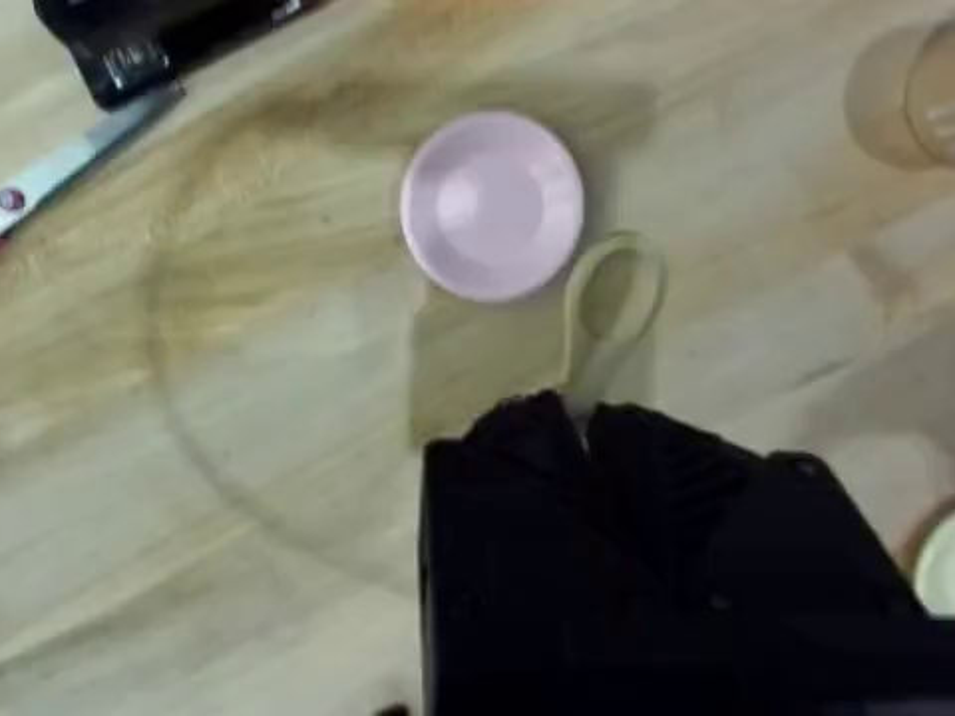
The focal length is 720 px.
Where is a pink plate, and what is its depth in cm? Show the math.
Pixel: (492, 205)
Opposite edges: (492, 110), (492, 301)
Size in the image = 301 − 110 = 191 px
Real size ≈ 8.1 cm
Depth = focal length × real size / size in the image = 720 × 8.1 / 191 = 30.5 cm
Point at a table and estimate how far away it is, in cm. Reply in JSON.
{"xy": [275, 496], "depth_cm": 34.8}
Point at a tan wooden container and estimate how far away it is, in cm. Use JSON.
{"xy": [952, 90], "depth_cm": 28.3}
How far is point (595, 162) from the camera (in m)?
0.320
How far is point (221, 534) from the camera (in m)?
0.352
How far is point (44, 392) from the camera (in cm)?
34.5
